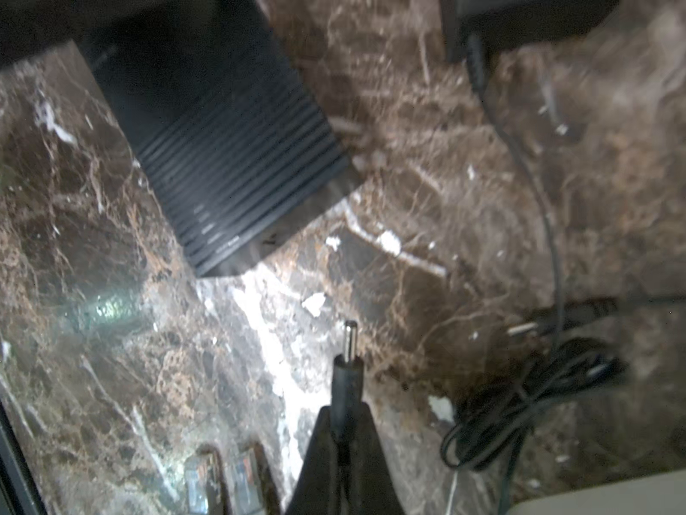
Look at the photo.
range to the surface at (8, 335) (centimeters): 16.0
Distance (the surface at (179, 358), the surface at (432, 297)) (centimeters): 11.8
estimated depth of the surface at (222, 403) (centimeters): 13.3
the surface at (179, 358) depth (from camera) (centimeters): 13.7
nearest pick (the surface at (504, 183), the surface at (47, 425)): surface at (504, 183)
camera-to-surface at (432, 297) distance (centimeters): 11.2
depth of the surface at (281, 29) (centimeters): 11.9
d(the surface at (222, 403), the surface at (504, 183)) (centimeters): 14.7
